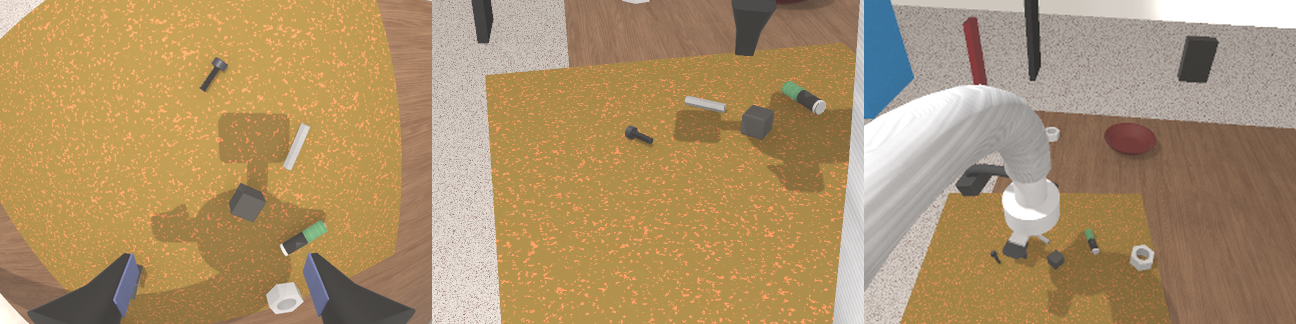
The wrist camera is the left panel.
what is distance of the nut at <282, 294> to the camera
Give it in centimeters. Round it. 24 centimeters
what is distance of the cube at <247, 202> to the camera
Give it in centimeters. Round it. 19 centimeters
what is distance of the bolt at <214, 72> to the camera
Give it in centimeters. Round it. 17 centimeters
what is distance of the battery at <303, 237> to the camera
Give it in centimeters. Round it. 22 centimeters
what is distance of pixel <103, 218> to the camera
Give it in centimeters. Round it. 22 centimeters
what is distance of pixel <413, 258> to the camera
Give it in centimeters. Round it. 27 centimeters
